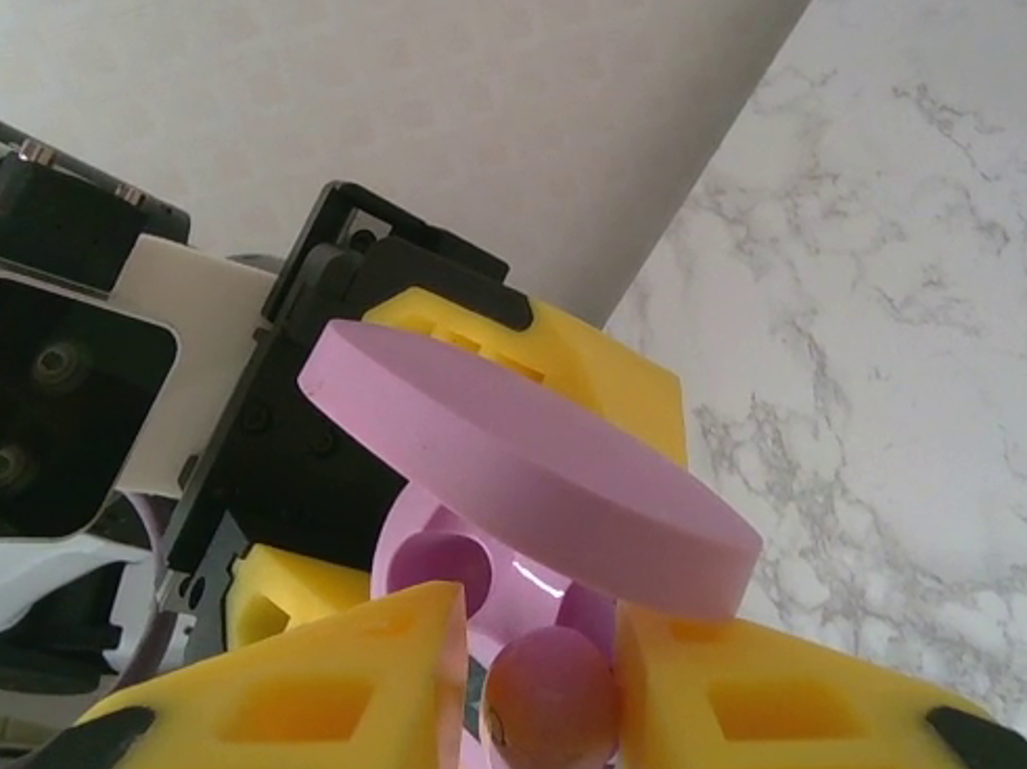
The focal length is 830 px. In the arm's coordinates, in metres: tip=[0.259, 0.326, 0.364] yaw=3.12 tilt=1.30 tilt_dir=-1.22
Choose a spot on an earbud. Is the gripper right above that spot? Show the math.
Earbud: at (551, 703)
Spot straight below the gripper: (543, 620)
Offset right in the image: about 0.004 m
Offset up in the image: about -0.010 m
Image right, in the arm's axes = (cos(yaw), sin(yaw)) = (cos(3.12), sin(3.12)) = (-1.000, 0.022)
Image up, in the arm's axes = (-sin(yaw), cos(yaw)) = (-0.022, -1.000)
Move = offset right * image right + offset up * image up = 0.004 * (-1.000, 0.022) + (-0.010) * (-0.022, -1.000) = (-0.004, 0.010) m
New position = tip + move = (0.259, 0.326) + (-0.004, 0.010) = (0.255, 0.336) m
Length of the move = sqrt((-0.004)^2 + 0.010^2) = 0.011 m
Lined up (within 0.02 m)? 0.011 < 0.02, so yes
